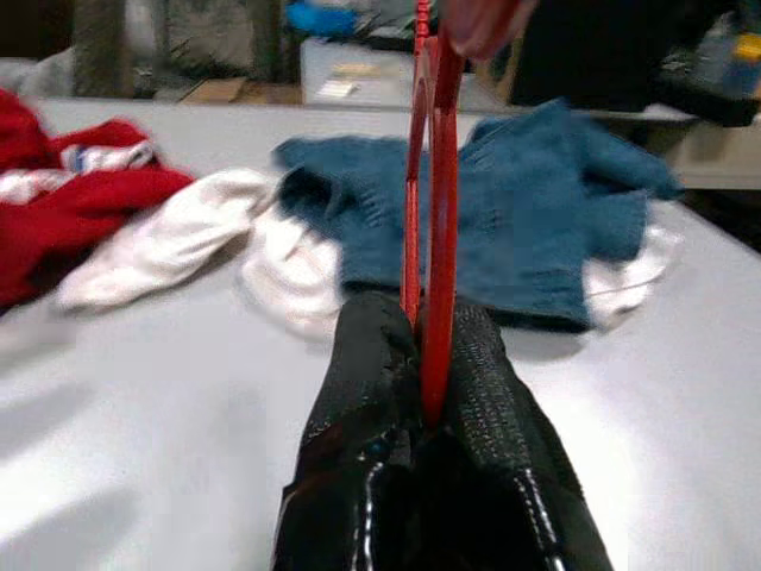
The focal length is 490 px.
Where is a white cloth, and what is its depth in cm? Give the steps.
Pixel: (162, 246)
Edges: (65, 307), (273, 178)
Apparent size = √((273 − 65)² + (307 − 178)²) = 245 px
Real size ≈ 17.0 cm
Depth = focal length × real size / apparent size = 490 × 17.0 / 245 = 34.0 cm
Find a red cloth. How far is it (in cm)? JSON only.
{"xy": [49, 232], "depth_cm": 29.7}
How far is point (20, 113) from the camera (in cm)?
40.3
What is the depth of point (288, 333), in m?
0.29
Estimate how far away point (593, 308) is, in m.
0.32
